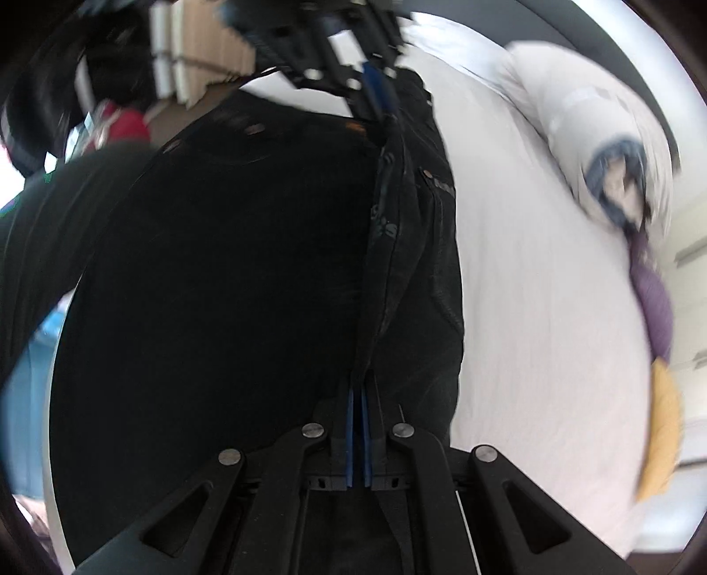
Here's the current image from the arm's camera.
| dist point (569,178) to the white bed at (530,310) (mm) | 463 |
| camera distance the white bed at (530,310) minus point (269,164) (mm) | 54 |
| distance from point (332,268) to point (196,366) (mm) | 117 |
